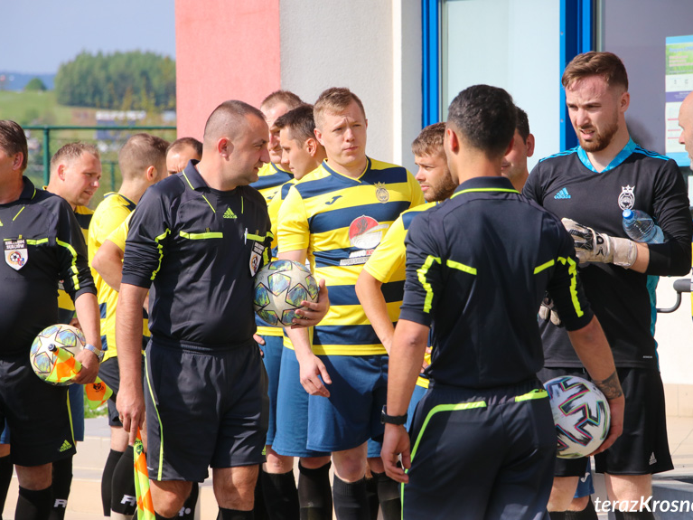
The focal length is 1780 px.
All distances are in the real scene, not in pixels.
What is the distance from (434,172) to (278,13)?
852 centimetres

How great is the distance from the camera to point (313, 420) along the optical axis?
998 centimetres

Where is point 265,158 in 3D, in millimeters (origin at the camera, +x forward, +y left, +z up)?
(9139, 418, 520)

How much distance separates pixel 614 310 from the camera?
8660 millimetres

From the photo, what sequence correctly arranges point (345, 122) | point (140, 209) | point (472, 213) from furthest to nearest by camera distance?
point (345, 122), point (140, 209), point (472, 213)

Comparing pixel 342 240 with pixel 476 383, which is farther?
pixel 342 240

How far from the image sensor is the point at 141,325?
28.1ft

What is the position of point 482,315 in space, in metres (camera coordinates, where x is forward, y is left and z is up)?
(6.51, -0.50, -0.20)

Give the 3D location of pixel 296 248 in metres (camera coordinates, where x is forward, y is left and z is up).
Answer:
(10.09, 0.28, 0.07)

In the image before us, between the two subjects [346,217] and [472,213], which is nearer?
[472,213]

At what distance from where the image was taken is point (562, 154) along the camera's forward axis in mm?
9183

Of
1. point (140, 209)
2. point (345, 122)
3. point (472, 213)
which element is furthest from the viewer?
point (345, 122)

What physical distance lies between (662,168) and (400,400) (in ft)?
8.52

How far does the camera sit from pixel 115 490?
37.6ft

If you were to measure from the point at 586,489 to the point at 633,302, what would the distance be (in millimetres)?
1081

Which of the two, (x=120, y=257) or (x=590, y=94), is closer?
(x=590, y=94)

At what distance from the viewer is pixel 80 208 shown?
1383 centimetres

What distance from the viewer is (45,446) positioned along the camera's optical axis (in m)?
10.1

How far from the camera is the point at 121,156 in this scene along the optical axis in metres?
12.3

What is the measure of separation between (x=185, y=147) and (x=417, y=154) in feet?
12.2

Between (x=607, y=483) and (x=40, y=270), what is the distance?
11.6 ft

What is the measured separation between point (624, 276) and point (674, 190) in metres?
0.48

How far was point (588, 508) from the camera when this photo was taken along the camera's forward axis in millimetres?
9144
